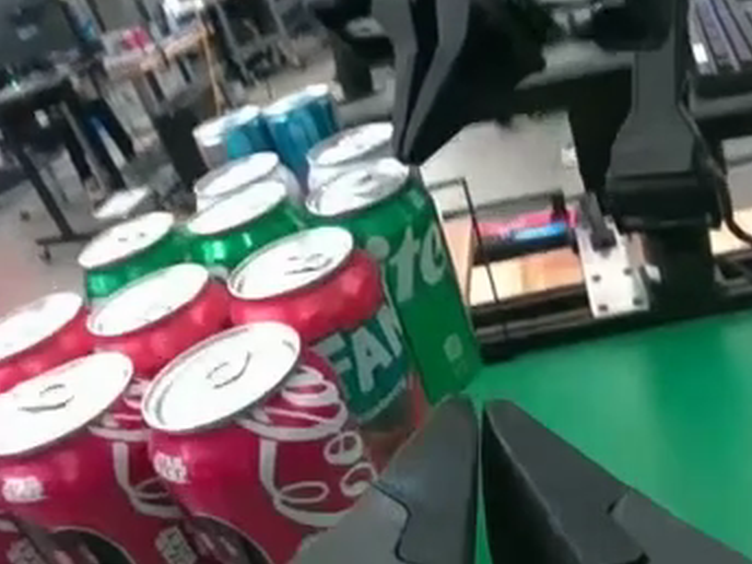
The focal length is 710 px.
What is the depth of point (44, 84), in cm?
344.2
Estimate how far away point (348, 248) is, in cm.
28.0
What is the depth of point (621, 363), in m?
0.593
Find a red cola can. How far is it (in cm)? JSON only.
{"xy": [307, 285], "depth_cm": 26.5}
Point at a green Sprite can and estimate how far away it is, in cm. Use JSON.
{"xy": [374, 202], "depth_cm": 31.9}
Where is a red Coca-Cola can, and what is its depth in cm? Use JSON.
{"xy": [36, 337], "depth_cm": 29.9}
